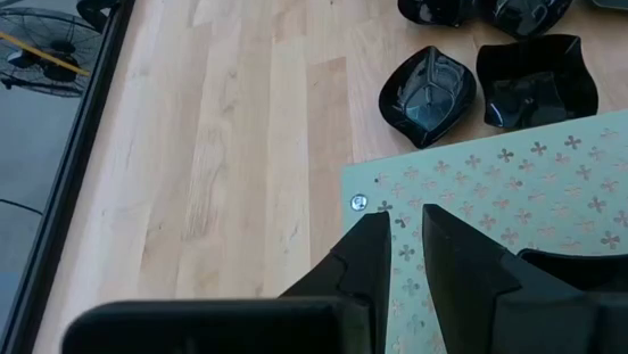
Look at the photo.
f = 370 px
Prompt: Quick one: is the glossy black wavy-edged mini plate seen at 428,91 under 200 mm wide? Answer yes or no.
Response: Yes.

